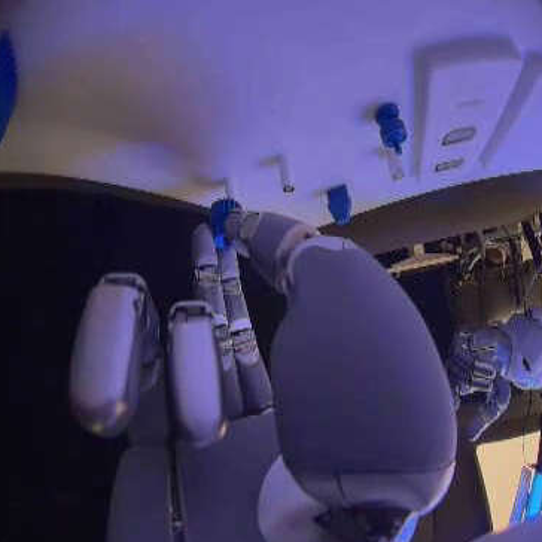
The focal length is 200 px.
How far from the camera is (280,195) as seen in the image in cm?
16.4

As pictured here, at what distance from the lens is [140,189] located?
0.11 metres

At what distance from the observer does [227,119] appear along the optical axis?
0.274 ft

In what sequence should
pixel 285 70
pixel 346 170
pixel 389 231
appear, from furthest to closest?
1. pixel 389 231
2. pixel 346 170
3. pixel 285 70

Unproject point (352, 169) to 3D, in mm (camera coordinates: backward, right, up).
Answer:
(-136, 59, 62)

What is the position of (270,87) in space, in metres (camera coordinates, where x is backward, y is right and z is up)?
(-0.071, -0.001, 0.061)

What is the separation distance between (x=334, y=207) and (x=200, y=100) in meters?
0.12

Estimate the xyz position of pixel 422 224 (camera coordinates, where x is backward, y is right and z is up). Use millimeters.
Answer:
(-285, 258, 71)

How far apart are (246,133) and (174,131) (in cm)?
3.5

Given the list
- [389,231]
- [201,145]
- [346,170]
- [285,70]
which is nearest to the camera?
[285,70]

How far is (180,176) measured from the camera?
11.3 cm

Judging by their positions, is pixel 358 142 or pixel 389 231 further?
pixel 389 231

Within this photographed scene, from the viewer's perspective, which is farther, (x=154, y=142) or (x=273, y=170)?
(x=273, y=170)

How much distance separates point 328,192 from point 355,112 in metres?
0.08

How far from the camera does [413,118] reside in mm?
84

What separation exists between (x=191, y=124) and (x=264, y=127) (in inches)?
1.38

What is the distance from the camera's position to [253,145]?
0.339 ft

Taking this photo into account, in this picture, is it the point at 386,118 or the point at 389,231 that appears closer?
the point at 386,118

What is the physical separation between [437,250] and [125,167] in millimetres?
1571

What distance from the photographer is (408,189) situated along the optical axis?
6.66 inches

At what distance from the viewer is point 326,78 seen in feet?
0.22

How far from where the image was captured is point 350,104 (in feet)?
0.27
